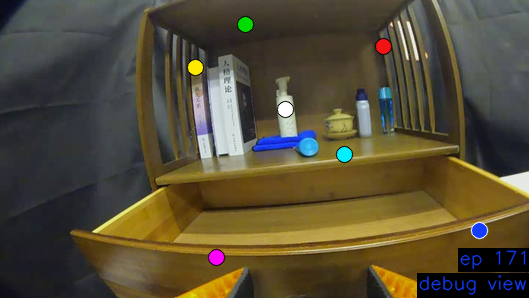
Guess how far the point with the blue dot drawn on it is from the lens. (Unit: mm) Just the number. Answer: 107
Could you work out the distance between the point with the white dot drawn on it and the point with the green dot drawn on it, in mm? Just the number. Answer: 275
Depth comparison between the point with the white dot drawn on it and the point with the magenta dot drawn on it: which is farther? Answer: point with the white dot drawn on it
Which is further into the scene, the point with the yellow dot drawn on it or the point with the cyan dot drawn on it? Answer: point with the yellow dot drawn on it
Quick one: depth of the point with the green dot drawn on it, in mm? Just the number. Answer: 529
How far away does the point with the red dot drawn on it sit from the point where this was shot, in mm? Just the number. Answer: 585
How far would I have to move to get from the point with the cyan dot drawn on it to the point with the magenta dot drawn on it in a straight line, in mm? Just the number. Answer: 283
